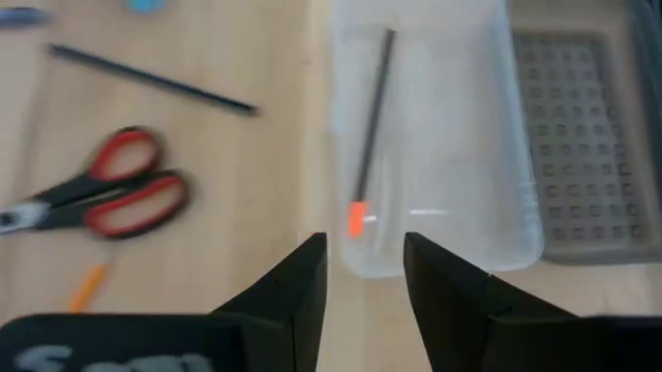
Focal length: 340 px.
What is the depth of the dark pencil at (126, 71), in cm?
25.1
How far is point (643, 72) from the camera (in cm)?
29.1
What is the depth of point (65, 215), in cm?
22.1
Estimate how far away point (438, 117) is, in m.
0.27
